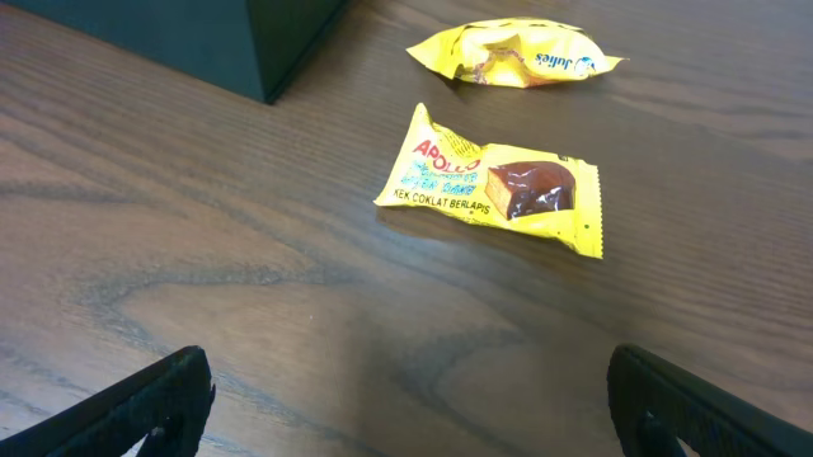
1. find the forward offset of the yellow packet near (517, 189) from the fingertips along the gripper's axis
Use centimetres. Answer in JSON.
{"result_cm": 11.3}
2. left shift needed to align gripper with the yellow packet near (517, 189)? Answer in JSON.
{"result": false}
